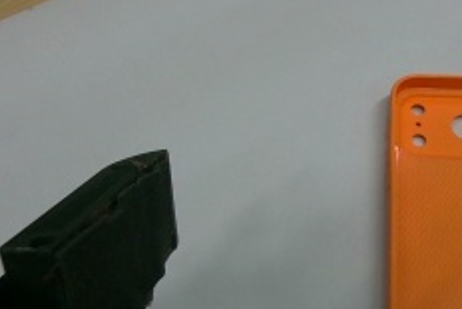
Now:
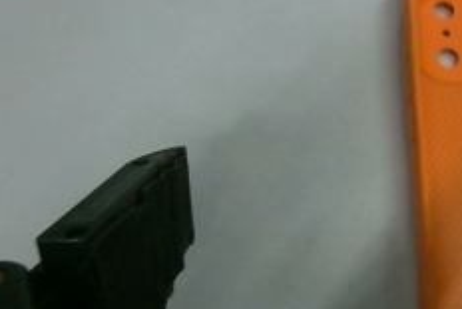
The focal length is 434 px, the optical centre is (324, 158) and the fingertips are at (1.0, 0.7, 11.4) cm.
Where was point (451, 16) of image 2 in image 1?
[422, 114]
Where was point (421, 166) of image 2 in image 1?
[393, 208]
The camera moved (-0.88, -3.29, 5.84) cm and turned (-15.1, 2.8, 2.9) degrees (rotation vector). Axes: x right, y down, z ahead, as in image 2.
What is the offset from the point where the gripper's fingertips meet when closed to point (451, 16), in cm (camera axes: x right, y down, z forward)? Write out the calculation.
In image 1: (422, 114)
Lens distortion: small
With the camera's turn undone = (422, 114) rotated by (15.1, -2.8, -2.9) degrees = (400, -11)
Parallax in x = 400 - 451 = -51 px
Pixels from centre = 400 - 324 = 76 px
Depth = (focal length · move right - pixels from centre · move ahead) / parallax = (434 · (-0.88) - 76 · 5.84) / (-51) = (-381.92 - 443.84) / (-51) = -825.76 / (-51) = 16.2 cm
Right of the camera = (x - centre x) · depth / focal length = (451 - 324) · 16.2 / 434 = 4.7 cm
Down from the camera = (y - centre y) · depth / focal length = (16 - 158) · 16.2 / 434 = -5.3 cm
Offset = (right, down, depth) - fingertips = (4.7, -5.3, 16.2) - (1.0, 0.7, 11.4) = (3.7, -6.0, 4.8) cm
Would closing now pinch that exact spot? no
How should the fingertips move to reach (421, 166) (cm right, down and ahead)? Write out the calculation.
In image 1: (393, 208)
Lens distortion: small
With the camera's turn undone = (393, 208) rotated by (15.1, -2.8, -2.9) degrees = (371, 90)
Parallax in y = 90 - 166 = -76 px
Pixels from centre = 90 - 158 = -68 px
Depth = (focal length · move down - pixels from centre · move ahead) / parallax = (434 · (-3.29) - (-68) · 5.84) / (-76) = (-1427.86 - (-397.12)) / (-76) = -1030.74 / (-76) = 13.6 cm
Right of the camera = (x - centre x) · depth / focal length = (421 - 324) · 13.6 / 434 = 3.0 cm
Down from the camera = (y - centre y) · depth / focal length = (166 - 158) · 13.6 / 434 = 0.3 cm
Offset = (right, down, depth) - fingertips = (3.0, 0.3, 13.6) - (1.0, 0.7, 11.4) = (2.0, -0.4, 2.2) cm
Would closing now pinch that exact spot? no
